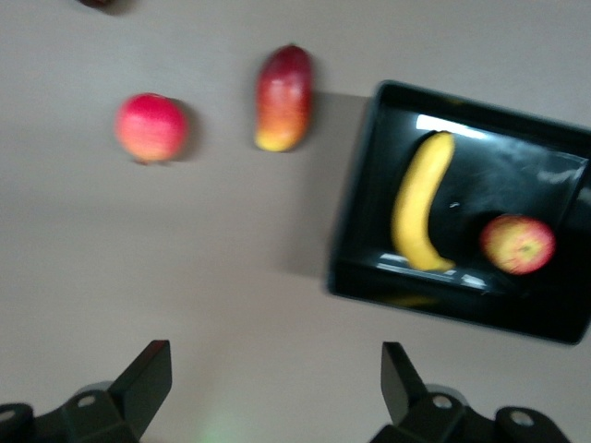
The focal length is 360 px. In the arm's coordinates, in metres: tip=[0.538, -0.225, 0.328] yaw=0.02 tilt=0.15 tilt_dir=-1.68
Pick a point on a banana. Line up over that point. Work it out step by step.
Banana: pixel (421, 180)
Where the gripper would land: (295, 211)
Gap right in the image: about 0.155 m
Gap up in the image: about 0.046 m
Image right, in the arm's axes = (cos(yaw), sin(yaw)) = (cos(0.02), sin(0.02)) = (1.000, 0.020)
Image up, in the arm's axes = (-sin(yaw), cos(yaw)) = (-0.020, 1.000)
Move = gap right * image right + gap up * image up = 0.155 * (1.000, 0.020) + 0.046 * (-0.020, 1.000) = (0.154, 0.049) m
Goal = tip + move = (0.538, -0.225) + (0.154, 0.049) = (0.692, -0.176) m
Distance to move = sqrt(0.154^2 + 0.049^2) = 0.162 m
Lined up to begin with (within 0.02 m)? 0.162 >= 0.02, so no
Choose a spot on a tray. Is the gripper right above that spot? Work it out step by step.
Tray: pixel (518, 163)
Where the gripper would land: (295, 211)
Gap right in the image: about 0.294 m
Gap up in the image: about 0.062 m
Image right, in the arm's axes = (cos(yaw), sin(yaw)) = (cos(0.02), sin(0.02)) = (1.000, 0.020)
Image up, in the arm's axes = (-sin(yaw), cos(yaw)) = (-0.020, 1.000)
Move = gap right * image right + gap up * image up = 0.294 * (1.000, 0.020) + 0.062 * (-0.020, 1.000) = (0.293, 0.068) m
Goal = tip + move = (0.538, -0.225) + (0.293, 0.068) = (0.831, -0.157) m
Distance to move = sqrt(0.293^2 + 0.068^2) = 0.301 m
Lined up (within 0.02 m)? 0.301 >= 0.02, so no
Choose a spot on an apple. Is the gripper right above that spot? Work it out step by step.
Apple: pixel (518, 244)
Where the gripper would land: (295, 211)
Gap right in the image: about 0.269 m
Gap up in the image: about -0.029 m
Image right, in the arm's axes = (cos(yaw), sin(yaw)) = (cos(0.02), sin(0.02)) = (1.000, 0.020)
Image up, in the arm's axes = (-sin(yaw), cos(yaw)) = (-0.020, 1.000)
Move = gap right * image right + gap up * image up = 0.269 * (1.000, 0.020) + (-0.029) * (-0.020, 1.000) = (0.270, -0.024) m
Goal = tip + move = (0.538, -0.225) + (0.270, -0.024) = (0.808, -0.249) m
Distance to move = sqrt(0.270^2 + (-0.024)^2) = 0.271 m
Lined up (within 0.02 m)? 0.271 >= 0.02, so no
